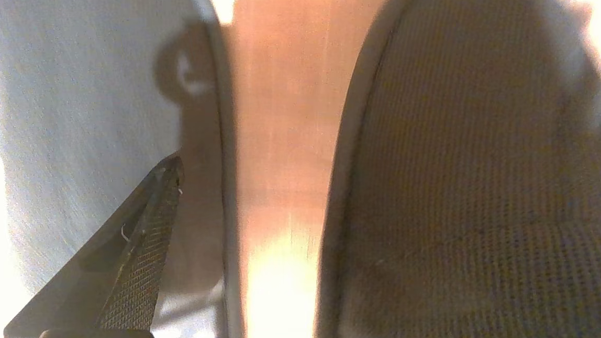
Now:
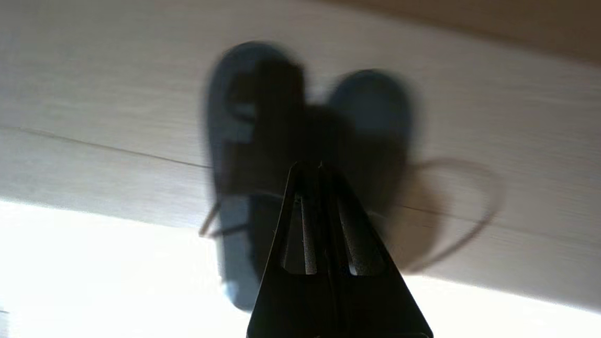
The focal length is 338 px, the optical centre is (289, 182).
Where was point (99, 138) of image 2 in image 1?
out of view
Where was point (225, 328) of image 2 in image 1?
out of view
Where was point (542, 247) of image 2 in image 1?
out of view
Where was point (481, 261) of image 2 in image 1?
out of view
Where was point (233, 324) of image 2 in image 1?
out of view
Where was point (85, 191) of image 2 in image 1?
out of view
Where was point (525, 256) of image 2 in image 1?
out of view
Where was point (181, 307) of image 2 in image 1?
out of view
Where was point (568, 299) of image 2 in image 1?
out of view
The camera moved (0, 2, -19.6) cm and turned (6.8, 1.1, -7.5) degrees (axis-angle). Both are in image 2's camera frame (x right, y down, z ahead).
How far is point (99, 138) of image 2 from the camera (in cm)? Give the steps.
In image 1: out of view, so can't triangulate
Depth by eye ≈ 34.0 cm
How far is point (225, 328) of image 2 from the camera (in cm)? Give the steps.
In image 1: out of view, so can't triangulate
Depth by eye ≈ 36.2 cm
